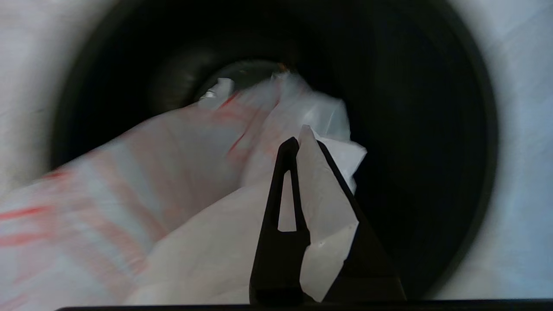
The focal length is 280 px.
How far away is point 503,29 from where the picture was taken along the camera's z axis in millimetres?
367

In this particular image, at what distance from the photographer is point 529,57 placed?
37.6 cm

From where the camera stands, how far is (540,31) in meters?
0.37
